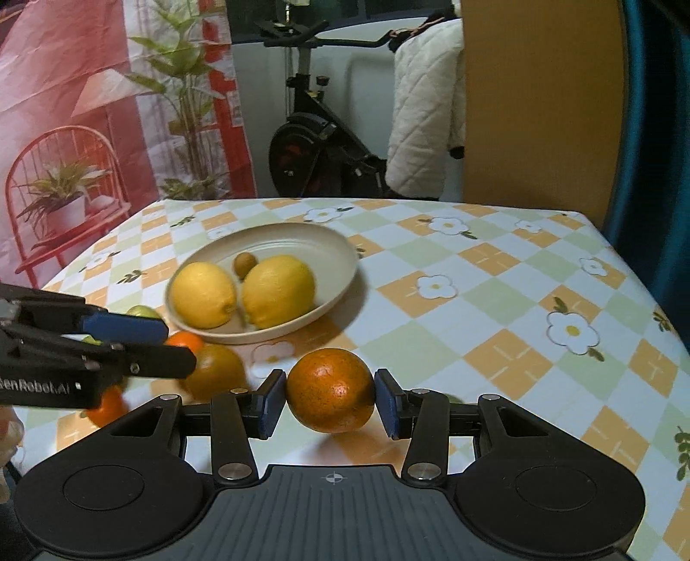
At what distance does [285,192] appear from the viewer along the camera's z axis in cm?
149.0

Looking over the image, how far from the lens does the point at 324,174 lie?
4.156 feet

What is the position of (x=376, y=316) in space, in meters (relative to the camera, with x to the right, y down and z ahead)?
(0.039, 0.012, 0.275)

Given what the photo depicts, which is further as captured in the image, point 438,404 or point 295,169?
point 295,169

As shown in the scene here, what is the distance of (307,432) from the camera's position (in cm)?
19.4

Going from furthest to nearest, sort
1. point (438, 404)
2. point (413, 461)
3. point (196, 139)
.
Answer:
point (196, 139) → point (438, 404) → point (413, 461)

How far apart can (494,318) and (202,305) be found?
0.247 m

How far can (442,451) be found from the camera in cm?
6.4

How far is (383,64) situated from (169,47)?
86.1 centimetres

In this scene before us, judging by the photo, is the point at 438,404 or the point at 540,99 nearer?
the point at 438,404

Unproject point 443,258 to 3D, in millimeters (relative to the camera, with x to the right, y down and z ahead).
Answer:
(122, -47, 335)

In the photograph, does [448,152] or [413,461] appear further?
[448,152]

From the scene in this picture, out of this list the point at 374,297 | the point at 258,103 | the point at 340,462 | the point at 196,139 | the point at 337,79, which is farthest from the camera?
the point at 258,103

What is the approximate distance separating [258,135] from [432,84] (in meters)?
1.105

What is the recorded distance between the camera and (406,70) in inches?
26.40

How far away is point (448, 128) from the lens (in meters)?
0.679

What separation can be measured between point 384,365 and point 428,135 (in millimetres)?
676

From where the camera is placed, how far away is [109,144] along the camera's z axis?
2.454ft

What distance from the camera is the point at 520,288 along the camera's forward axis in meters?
0.282

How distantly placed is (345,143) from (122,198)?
83.5 cm

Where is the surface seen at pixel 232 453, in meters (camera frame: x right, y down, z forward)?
(-0.022, 0.034, 0.064)

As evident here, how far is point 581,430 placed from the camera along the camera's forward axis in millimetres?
155

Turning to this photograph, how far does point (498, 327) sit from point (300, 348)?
0.545ft
